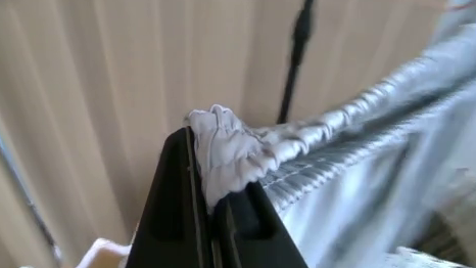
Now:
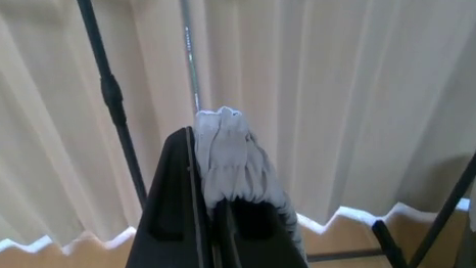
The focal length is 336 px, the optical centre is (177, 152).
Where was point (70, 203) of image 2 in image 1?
out of view
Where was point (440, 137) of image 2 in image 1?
[253, 124]
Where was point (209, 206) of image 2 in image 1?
on the gripper
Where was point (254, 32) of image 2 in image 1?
[41, 34]
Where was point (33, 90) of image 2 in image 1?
out of view
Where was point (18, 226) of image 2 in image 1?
out of view
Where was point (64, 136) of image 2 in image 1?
out of view
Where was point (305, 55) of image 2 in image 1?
[110, 58]
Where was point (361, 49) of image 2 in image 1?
[161, 47]
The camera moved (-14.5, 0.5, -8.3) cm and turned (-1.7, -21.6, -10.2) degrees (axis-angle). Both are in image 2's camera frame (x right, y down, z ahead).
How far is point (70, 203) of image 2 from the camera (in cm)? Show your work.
In image 1: out of view, so can't triangulate
Estimated depth ≈ 123.4 cm
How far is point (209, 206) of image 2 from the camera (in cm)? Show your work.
In image 1: it moves with the camera, so can't triangulate
Estimated depth ≈ 8.6 cm
